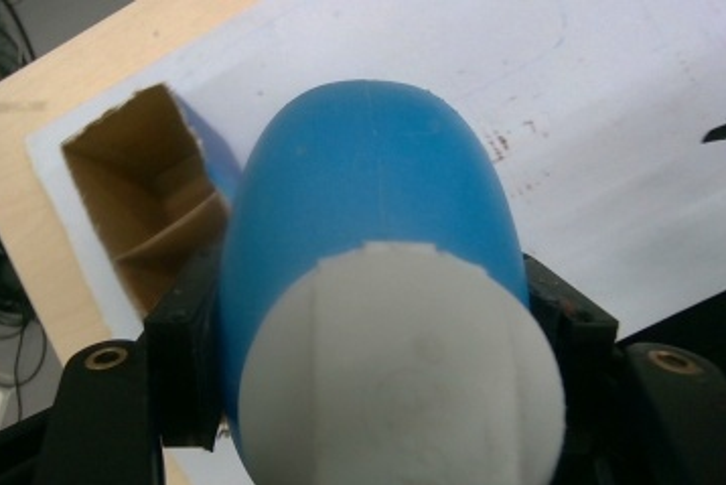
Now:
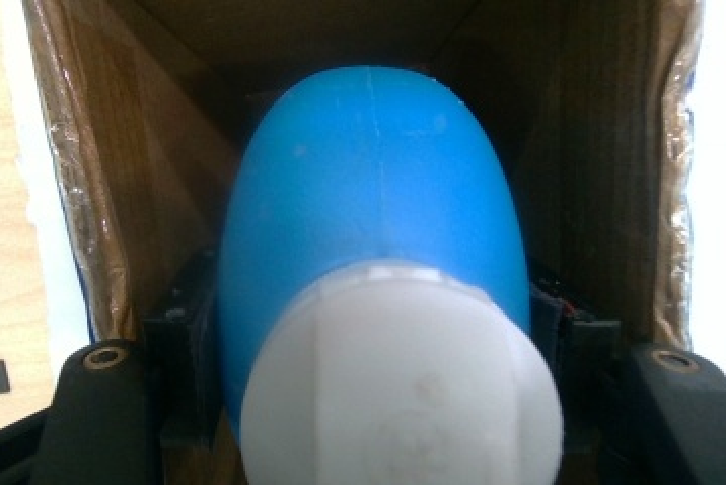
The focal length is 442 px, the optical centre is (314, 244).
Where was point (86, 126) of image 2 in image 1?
[135, 297]
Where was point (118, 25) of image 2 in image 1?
[133, 269]
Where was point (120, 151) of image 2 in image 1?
[144, 299]
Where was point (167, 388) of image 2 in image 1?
on the gripper
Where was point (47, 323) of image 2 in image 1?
hidden
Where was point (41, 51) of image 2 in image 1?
[122, 286]
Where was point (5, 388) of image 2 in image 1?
hidden
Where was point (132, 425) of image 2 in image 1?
on the gripper
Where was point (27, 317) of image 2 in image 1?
hidden
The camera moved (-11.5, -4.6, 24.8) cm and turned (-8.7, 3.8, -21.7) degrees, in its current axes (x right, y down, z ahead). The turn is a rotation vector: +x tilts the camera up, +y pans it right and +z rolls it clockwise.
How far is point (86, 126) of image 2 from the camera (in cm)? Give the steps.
Same point in image 1: (135, 297)
Lens distortion: small
Without the rotation = (135, 297) rotated by (8.7, -3.8, 21.7) degrees = (105, 154)
Parallax in y = 154 - 126 = 28 px
Pixels from centre = 154 - 244 = -90 px
Depth = (focal length * move down - pixels from centre * move ahead) / parallax = (442 * (-4.6) - (-90) * 24.8) / 28 = (-2033.2 - (-2232)) / 28 = 198.8 / 28 = 7.1 cm
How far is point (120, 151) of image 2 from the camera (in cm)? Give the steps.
Same point in image 1: (144, 299)
Lens distortion: small
Without the rotation = (144, 299) rotated by (8.7, -3.8, 21.7) degrees = (113, 159)
Parallax in y = 159 - 151 = 8 px, too small to triangulate
Depth: about 7.4 cm
